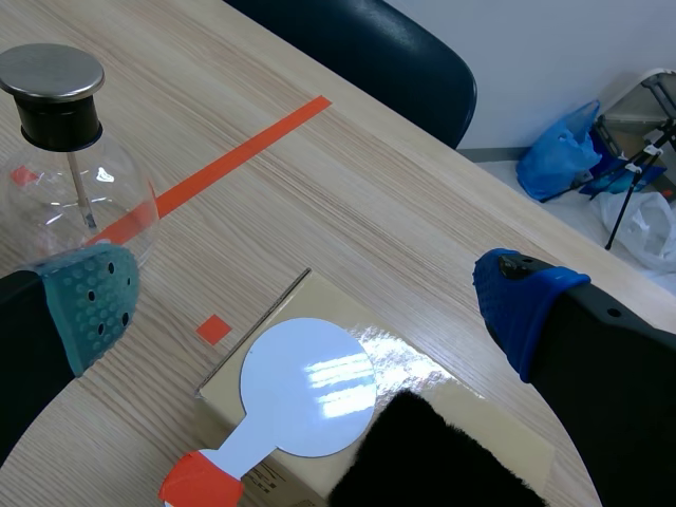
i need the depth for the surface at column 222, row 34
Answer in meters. 0.557 meters.
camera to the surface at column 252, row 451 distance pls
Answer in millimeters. 183 millimeters.
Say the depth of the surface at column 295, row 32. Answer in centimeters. 60.3 centimeters.
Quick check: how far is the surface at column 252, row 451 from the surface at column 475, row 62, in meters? 1.408 meters.
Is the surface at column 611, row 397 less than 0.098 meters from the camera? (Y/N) Y.
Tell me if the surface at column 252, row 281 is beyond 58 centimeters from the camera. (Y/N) N.
